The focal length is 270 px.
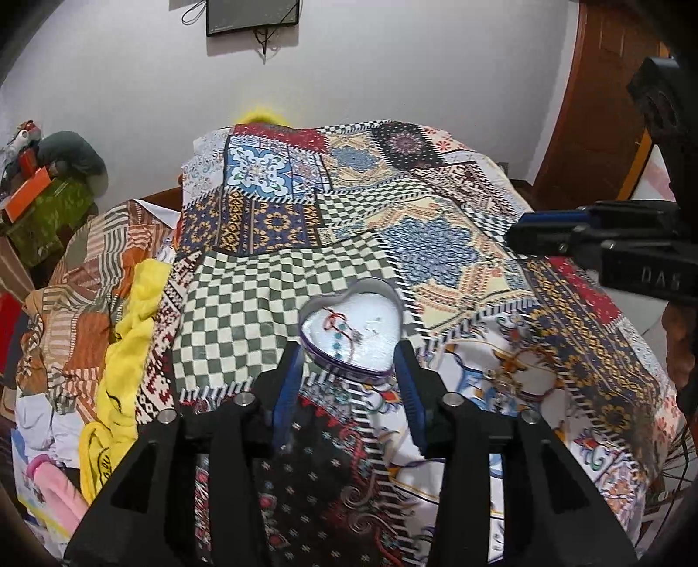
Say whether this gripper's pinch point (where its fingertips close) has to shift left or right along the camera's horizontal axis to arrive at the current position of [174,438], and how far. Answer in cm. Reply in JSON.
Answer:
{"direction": "left", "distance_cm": 4.9}

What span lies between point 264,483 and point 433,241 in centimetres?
34.2

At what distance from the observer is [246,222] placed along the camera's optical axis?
0.38 metres

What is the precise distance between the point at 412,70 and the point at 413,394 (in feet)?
4.97

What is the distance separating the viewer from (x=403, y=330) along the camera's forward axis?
0.892ft

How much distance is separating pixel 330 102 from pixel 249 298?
1233 millimetres

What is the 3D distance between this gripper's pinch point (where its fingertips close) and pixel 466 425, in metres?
0.07

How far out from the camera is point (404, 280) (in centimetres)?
30.8

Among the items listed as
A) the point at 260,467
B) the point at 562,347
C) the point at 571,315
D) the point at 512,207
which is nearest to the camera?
the point at 260,467

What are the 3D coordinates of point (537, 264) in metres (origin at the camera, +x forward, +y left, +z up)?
(0.337, -0.286, 0.026)

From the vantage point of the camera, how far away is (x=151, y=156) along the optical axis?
38.60 inches

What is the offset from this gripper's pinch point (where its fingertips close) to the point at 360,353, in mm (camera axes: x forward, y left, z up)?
(100, -9, -28)

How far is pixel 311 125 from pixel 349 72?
345 millimetres

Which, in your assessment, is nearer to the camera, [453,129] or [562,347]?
[562,347]

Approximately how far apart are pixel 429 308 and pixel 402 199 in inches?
8.37

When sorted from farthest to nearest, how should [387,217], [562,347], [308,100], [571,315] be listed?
[308,100]
[387,217]
[571,315]
[562,347]

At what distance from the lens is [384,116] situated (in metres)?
1.24

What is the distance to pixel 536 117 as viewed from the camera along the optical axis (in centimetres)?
134.3

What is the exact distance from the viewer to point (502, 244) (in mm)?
359

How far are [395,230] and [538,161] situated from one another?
2.13m

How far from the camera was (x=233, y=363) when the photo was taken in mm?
236

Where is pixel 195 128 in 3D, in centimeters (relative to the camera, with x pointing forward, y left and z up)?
(98.5, 75.1, 74.2)

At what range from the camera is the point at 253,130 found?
0.52 m

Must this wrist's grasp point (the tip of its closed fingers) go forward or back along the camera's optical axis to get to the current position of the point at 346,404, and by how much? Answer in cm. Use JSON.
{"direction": "forward", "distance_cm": 9.1}

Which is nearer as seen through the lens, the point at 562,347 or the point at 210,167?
the point at 562,347

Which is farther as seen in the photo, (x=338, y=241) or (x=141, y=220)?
(x=141, y=220)

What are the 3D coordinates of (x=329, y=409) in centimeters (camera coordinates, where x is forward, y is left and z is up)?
(21.5, 1.8, -11.2)
